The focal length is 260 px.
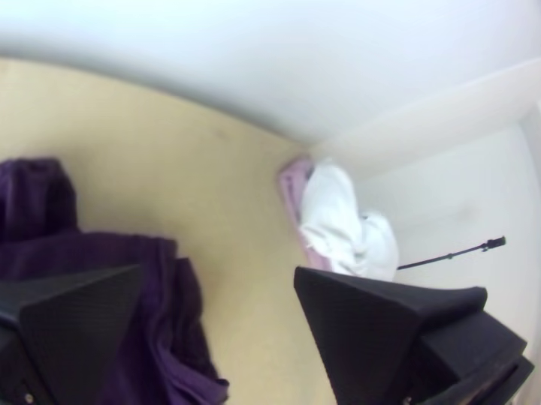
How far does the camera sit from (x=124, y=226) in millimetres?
201

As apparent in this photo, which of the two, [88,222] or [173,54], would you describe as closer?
[88,222]

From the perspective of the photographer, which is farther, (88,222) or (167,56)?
(167,56)

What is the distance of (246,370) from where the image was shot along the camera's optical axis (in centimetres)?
26.8

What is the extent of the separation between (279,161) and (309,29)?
0.249 metres

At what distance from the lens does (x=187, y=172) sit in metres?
0.284

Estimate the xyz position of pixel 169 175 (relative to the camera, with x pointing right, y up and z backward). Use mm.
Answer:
(-107, 29, -261)

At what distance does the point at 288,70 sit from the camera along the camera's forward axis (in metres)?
0.476

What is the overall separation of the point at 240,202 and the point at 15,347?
32.3 cm

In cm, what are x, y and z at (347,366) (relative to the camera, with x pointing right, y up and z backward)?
(2.8, -5.3, -7.1)

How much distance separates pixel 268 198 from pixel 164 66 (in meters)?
0.279

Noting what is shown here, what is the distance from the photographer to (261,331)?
1.015ft

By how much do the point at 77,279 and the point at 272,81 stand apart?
52.5 centimetres

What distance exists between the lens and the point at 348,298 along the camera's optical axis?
0.074 meters

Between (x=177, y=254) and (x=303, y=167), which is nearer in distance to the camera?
(x=177, y=254)

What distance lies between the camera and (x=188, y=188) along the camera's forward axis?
0.912ft

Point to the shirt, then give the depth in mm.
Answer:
(10, 251), 97 mm

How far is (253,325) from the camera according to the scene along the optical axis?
301 millimetres
